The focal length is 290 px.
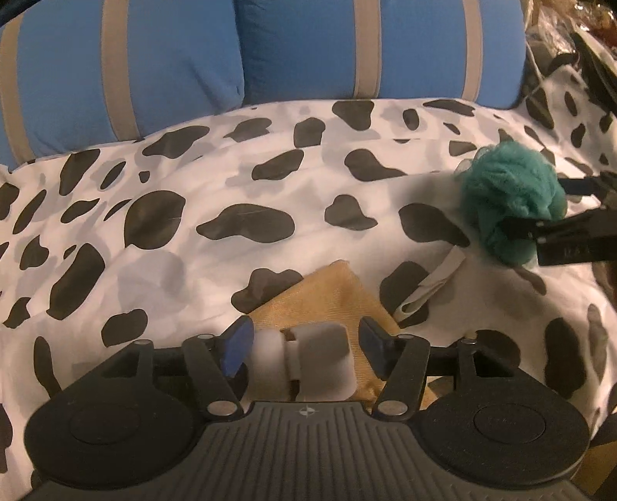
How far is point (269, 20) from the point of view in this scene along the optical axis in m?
0.326

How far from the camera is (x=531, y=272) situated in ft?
0.735

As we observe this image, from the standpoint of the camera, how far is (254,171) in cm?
29.7

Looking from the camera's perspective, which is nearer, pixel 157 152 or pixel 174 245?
pixel 174 245

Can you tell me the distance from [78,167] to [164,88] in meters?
0.188

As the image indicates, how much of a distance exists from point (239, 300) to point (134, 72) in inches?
14.60

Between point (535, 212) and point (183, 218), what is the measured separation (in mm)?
325

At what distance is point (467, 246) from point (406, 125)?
0.767 ft

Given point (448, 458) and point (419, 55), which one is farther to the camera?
point (419, 55)

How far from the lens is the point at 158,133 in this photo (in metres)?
0.383

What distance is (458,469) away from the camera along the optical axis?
0.037 m

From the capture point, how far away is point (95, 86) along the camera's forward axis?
0.288 m

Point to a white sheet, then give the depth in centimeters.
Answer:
[215, 269], 22.6 centimeters

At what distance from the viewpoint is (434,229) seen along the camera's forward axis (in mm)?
263

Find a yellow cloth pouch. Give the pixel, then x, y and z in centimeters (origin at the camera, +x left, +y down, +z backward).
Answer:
[331, 293], at (-1.7, 3.1, -20.8)

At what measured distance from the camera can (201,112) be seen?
0.387 meters

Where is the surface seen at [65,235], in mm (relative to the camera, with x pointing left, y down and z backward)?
(301, -21, -263)

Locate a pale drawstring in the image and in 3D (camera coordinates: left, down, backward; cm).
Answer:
[429,285], at (-10.0, 2.8, -22.3)

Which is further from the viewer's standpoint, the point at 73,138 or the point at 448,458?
the point at 73,138

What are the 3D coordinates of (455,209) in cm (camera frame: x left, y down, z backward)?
(-15.8, -4.5, -28.0)
